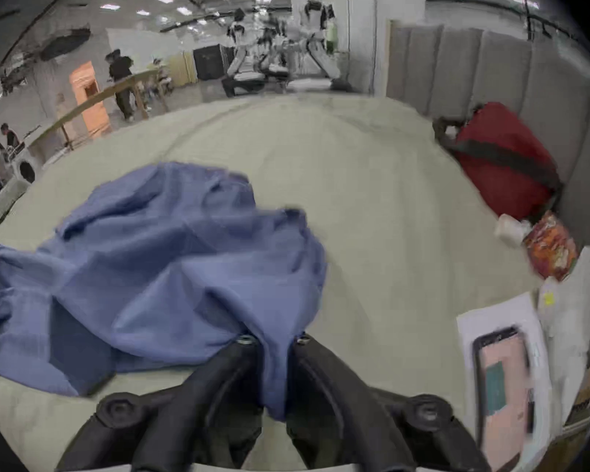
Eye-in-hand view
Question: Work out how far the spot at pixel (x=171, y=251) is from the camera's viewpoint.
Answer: 0.164 meters.

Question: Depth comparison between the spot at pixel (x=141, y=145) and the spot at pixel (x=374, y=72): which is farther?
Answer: The spot at pixel (x=374, y=72).

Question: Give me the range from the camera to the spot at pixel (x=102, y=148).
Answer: 0.501 meters.

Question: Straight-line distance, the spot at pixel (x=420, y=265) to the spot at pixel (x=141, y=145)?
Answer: 0.646 meters.

